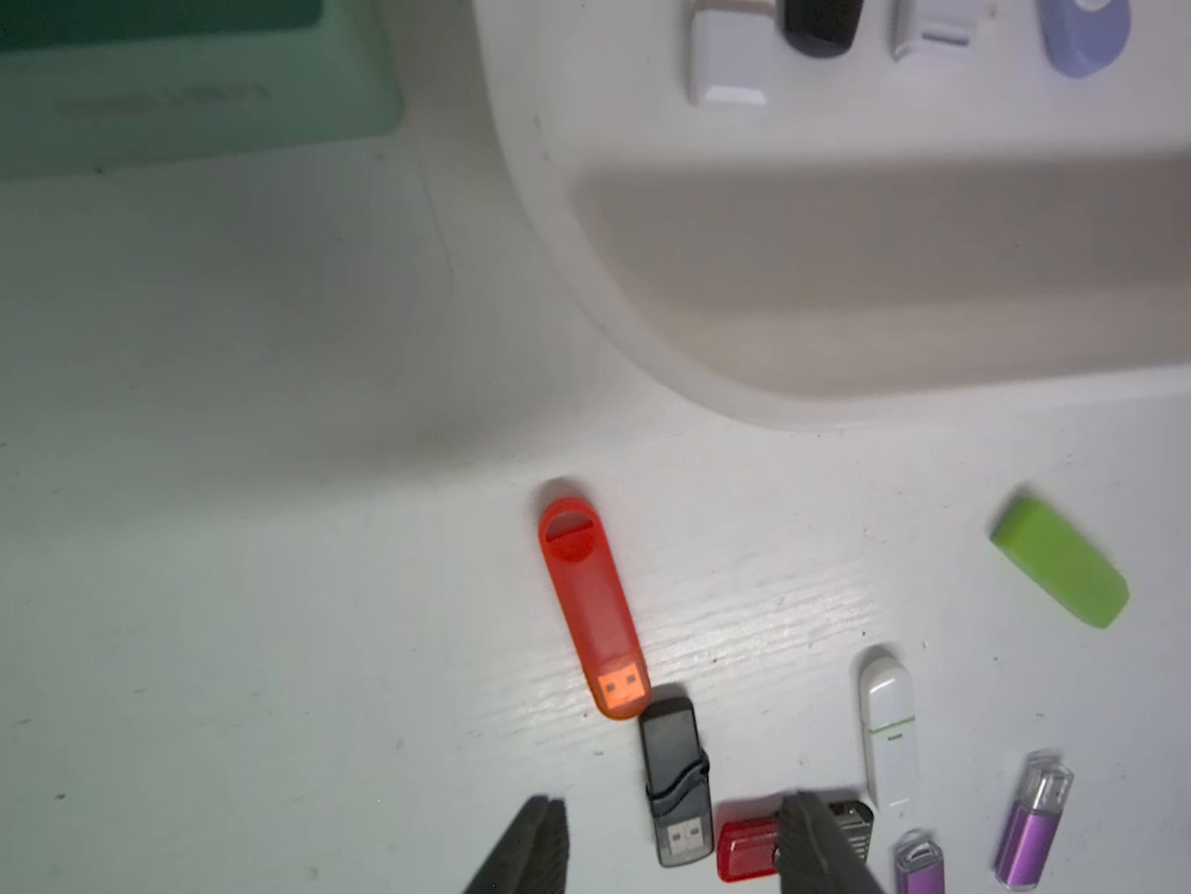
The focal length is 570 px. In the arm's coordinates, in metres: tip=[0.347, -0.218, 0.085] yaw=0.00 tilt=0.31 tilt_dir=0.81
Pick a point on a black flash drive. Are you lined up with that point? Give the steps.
Black flash drive: pixel (673, 753)
Where the gripper would land: (629, 634)
Error right in the image ~ 0.012 m
Error up in the image ~ -0.039 m
Image right, in the arm's axes = (cos(yaw), sin(yaw)) = (cos(0.00), sin(0.00)) = (1.000, 0.000)
Image up, in the arm's axes = (-sin(yaw), cos(yaw)) = (0.000, 1.000)
Move = error right * image right + error up * image up = 0.012 * (1.000, 0.000) + (-0.039) * (0.000, 1.000) = (0.012, -0.039) m
Target = tip + move = (0.347, -0.218) + (0.012, -0.039) = (0.359, -0.257) m
Distance to move = sqrt(0.012**2 + (-0.039)**2) = 0.041 m
Lined up (within 0.02 m)? 0.041 >= 0.02, so no
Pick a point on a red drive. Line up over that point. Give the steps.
Red drive: pixel (577, 553)
Where the gripper would land: (629, 634)
Error right in the image ~ -0.014 m
Error up in the image ~ 0.023 m
Image right, in the arm's axes = (cos(yaw), sin(yaw)) = (cos(0.00), sin(0.00)) = (1.000, 0.000)
Image up, in the arm's axes = (-sin(yaw), cos(yaw)) = (0.000, 1.000)
Move = error right * image right + error up * image up = -0.014 * (1.000, 0.000) + 0.023 * (0.000, 1.000) = (-0.014, 0.023) m
Target = tip + move = (0.347, -0.218) + (-0.014, 0.023) = (0.333, -0.195) m
Distance to move = sqrt((-0.014)**2 + 0.023**2) = 0.027 m
Lined up already (within 0.02 m)? 0.027 >= 0.02, so no
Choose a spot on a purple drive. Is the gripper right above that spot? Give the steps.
Purple drive: pixel (1043, 788)
Where the gripper would land: (629, 634)
Error right in the image ~ 0.155 m
Error up in the image ~ -0.078 m
Image right, in the arm's axes = (cos(yaw), sin(yaw)) = (cos(0.00), sin(0.00)) = (1.000, 0.000)
Image up, in the arm's axes = (-sin(yaw), cos(yaw)) = (0.000, 1.000)
Move = error right * image right + error up * image up = 0.155 * (1.000, 0.000) + (-0.078) * (0.000, 1.000) = (0.155, -0.078) m
Target = tip + move = (0.347, -0.218) + (0.155, -0.078) = (0.502, -0.296) m
Distance to move = sqrt(0.155**2 + (-0.078)**2) = 0.174 m
Lined up (within 0.02 m)? 0.174 >= 0.02, so no
